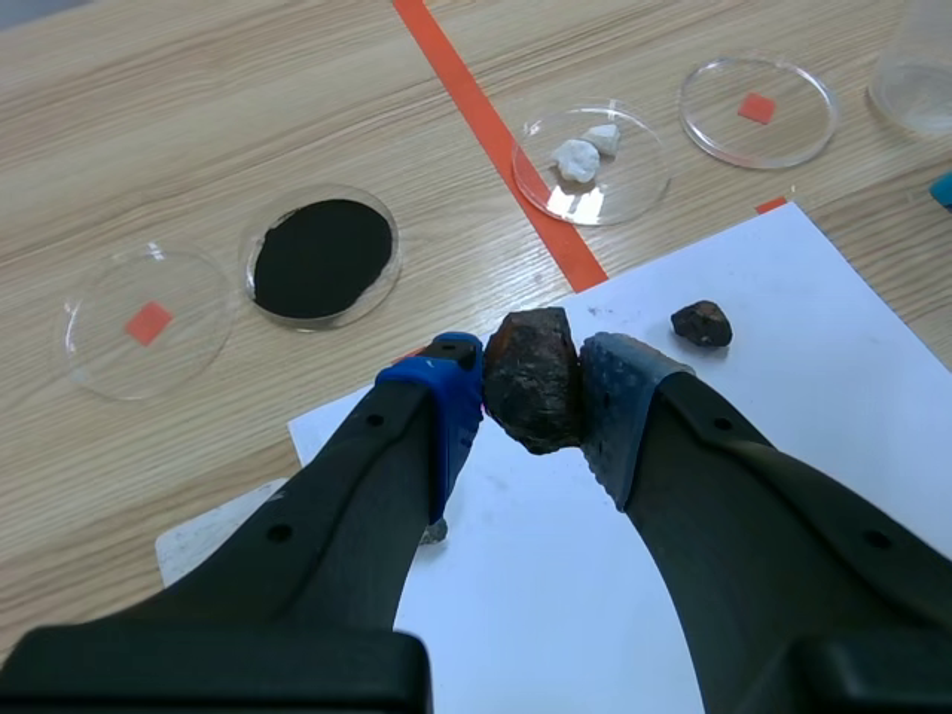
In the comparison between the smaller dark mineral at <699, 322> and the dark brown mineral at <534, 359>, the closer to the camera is the dark brown mineral.
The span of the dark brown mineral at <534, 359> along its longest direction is 0.034 m.
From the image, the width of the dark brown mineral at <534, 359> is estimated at 0.023 m.
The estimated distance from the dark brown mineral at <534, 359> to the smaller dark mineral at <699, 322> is 0.170 m.
